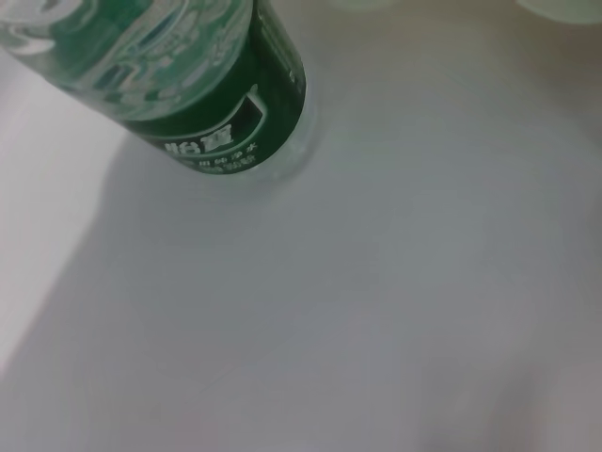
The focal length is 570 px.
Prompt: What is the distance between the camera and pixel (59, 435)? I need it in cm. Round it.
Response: About 23 cm.

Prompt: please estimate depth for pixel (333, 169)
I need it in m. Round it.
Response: It's about 0.22 m away.

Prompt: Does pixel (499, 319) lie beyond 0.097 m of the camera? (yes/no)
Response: Yes

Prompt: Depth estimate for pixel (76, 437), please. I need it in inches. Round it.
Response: It's about 9 in away.

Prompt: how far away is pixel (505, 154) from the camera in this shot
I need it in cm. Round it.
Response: 21 cm from the camera.

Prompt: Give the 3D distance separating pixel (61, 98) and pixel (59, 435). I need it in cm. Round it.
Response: Close to 14 cm.

